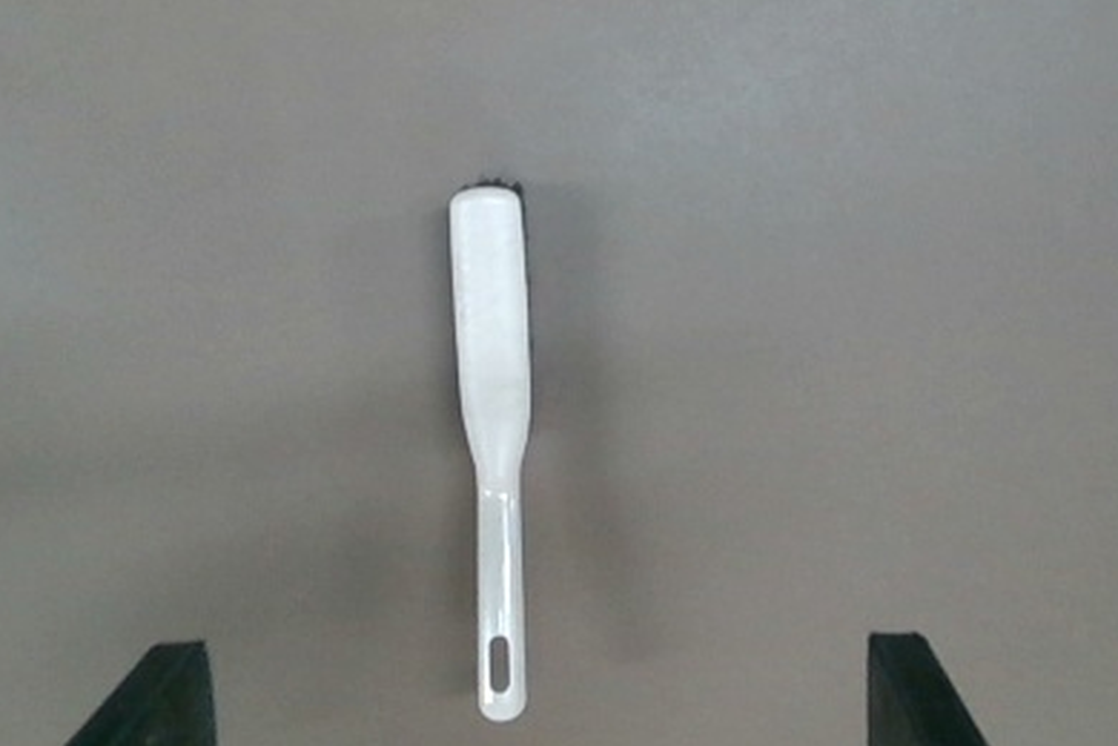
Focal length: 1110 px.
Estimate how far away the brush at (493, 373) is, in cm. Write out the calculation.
Physical span ≈ 26.9 cm
Edge pixels: (485, 185), (508, 721)
Span in pixels = √((508 − 485)² + (721 − 185)²) = 536 px
Depth = focal length × physical span ÷ span in pixels = 1110 × 26.9 ÷ 536 = 55.7 cm
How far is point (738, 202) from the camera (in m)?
0.632
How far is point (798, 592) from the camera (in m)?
0.641
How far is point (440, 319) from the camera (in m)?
0.635
